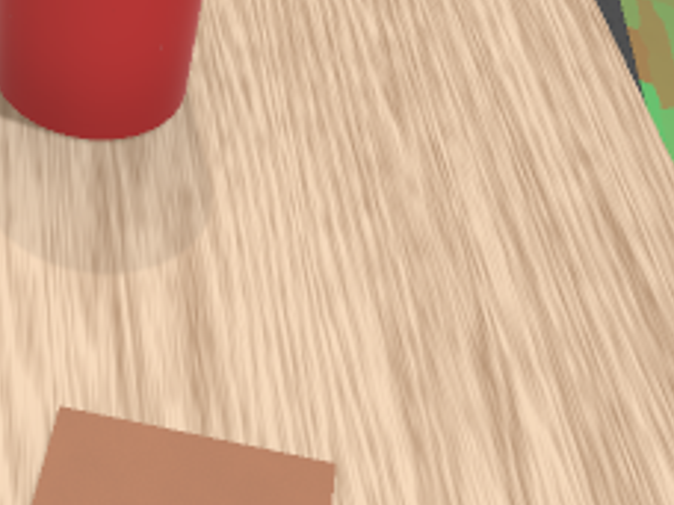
distance camera point (542, 444)
Measure in millimetres. Reply in plain English. -> Roughly 305 mm.
Depth-wise, which is further back, point (642, 456) or point (669, 255)? Reply in plain English. -> I think point (669, 255).
Depth of point (453, 479) from the viewer? Measure in millimetres. Reply in plain English. -> Maybe 290 mm.
distance camera point (199, 293)
Measure in millimetres. Reply in plain English. -> It's 310 mm away.
